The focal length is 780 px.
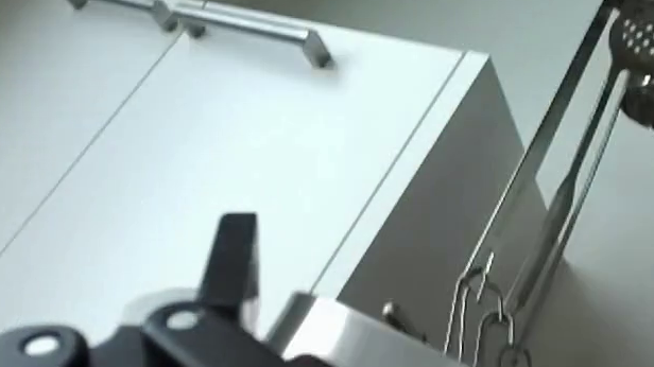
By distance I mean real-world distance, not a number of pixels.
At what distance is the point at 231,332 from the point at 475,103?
0.506 meters

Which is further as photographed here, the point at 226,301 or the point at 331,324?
the point at 331,324

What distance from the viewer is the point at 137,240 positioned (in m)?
0.614

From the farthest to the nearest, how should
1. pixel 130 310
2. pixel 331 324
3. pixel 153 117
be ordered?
pixel 153 117 → pixel 130 310 → pixel 331 324

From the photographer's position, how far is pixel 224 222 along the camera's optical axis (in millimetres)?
152

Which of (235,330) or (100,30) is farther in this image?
(100,30)

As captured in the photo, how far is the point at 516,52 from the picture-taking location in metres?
0.979

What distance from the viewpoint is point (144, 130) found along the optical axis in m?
0.694

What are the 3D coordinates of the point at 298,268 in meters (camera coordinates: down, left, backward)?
(0.058, 0.019, -0.536)

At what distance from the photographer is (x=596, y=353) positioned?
30.21 inches

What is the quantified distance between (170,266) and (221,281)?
1.531 ft

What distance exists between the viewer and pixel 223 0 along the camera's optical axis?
1.184 m

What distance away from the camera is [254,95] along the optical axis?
2.181 ft

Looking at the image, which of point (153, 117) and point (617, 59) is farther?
point (153, 117)

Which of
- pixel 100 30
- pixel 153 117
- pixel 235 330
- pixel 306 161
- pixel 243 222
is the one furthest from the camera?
pixel 100 30

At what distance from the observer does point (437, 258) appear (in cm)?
60.8

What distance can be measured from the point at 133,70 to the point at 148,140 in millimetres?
110

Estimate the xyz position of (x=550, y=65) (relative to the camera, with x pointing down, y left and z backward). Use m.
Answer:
(-0.145, -0.272, -0.947)

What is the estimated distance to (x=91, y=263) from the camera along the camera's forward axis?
24.42 inches

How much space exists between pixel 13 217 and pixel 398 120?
0.361 meters

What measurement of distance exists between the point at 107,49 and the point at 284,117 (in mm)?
269

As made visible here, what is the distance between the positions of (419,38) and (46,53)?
0.487 meters

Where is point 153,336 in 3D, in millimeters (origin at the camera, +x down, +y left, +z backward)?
(22, 25, -112)
